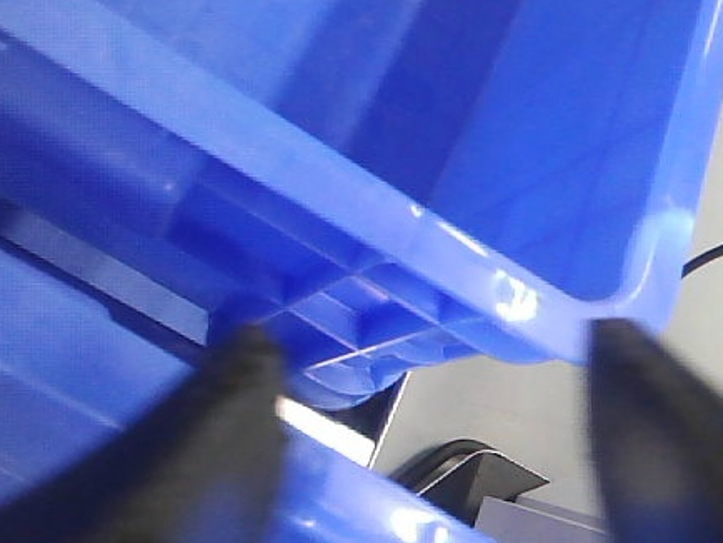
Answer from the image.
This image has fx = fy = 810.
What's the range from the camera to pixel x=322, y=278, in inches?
8.3
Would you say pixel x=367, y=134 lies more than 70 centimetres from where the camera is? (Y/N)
N
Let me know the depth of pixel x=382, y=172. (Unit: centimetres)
36.6
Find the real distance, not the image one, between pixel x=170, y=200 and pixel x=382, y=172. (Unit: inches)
7.8
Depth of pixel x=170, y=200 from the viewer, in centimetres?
17.7
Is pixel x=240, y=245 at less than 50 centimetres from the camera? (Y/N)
Y
